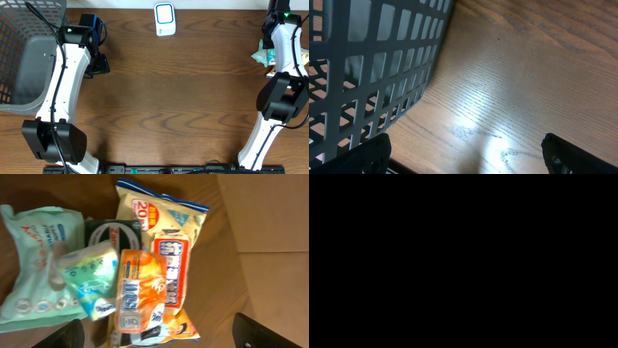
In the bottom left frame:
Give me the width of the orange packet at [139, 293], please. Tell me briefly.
Around 0.047 m across.
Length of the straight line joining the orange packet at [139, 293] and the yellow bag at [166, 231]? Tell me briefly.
About 0.092 m, straight-line.
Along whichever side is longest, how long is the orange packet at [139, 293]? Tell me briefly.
It comes to about 0.076 m.
